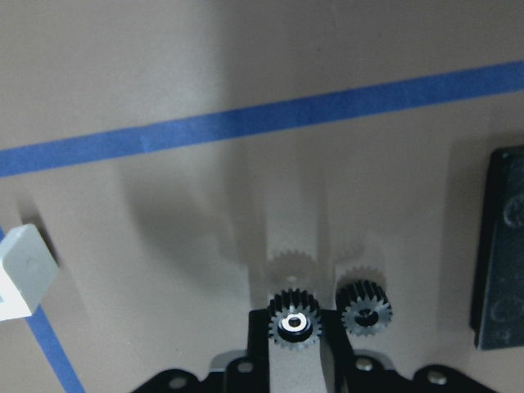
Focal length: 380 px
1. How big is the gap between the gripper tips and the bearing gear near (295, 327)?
0.008 m
